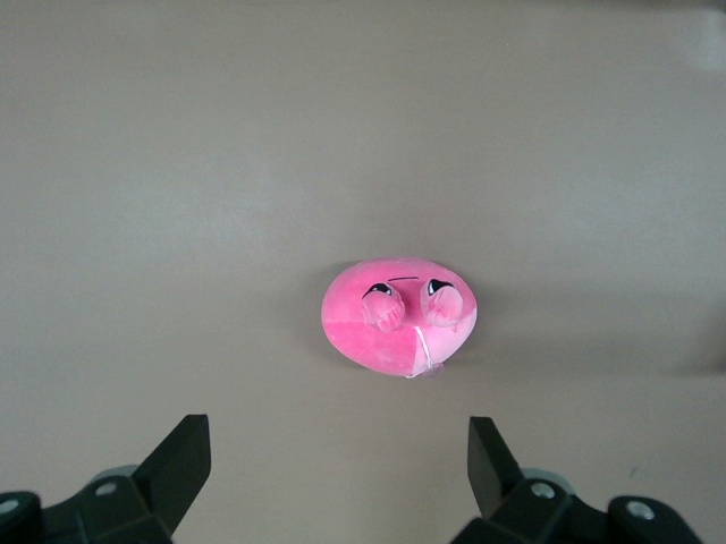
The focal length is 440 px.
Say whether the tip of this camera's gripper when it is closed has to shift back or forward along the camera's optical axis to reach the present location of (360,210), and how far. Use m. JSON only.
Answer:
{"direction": "forward", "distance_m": 0.455}

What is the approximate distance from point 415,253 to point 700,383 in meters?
0.46

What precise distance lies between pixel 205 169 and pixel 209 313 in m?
0.20

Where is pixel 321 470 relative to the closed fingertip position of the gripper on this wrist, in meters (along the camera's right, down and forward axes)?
(-0.056, 0.224, 0.481)

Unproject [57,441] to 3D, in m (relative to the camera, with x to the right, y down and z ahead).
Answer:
(-0.457, 0.244, 0.644)

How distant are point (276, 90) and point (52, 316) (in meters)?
0.46

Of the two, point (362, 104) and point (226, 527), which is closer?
point (362, 104)

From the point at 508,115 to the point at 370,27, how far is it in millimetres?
226

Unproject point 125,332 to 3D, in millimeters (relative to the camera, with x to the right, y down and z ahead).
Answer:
(-349, 81, 632)

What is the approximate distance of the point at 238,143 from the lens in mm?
614

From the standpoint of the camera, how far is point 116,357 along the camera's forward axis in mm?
635

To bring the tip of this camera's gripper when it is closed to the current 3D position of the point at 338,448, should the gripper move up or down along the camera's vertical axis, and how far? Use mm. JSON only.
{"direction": "down", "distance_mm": 189}

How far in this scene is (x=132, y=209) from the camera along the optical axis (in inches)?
24.43

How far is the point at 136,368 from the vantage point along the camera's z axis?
25.05 inches

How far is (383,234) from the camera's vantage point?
2.039ft

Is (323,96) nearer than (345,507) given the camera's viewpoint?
Yes

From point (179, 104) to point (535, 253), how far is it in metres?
0.54

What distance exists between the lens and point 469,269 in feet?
2.05

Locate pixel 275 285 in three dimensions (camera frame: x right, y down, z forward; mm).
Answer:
(-130, 12, 627)

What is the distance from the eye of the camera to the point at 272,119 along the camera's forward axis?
61.2 cm

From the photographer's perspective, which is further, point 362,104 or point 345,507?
point 345,507

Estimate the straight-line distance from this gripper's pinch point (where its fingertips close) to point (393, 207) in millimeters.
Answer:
484

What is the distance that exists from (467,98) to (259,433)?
56.5cm

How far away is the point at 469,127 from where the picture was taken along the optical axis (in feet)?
2.00

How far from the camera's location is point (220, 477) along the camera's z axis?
2.123 ft
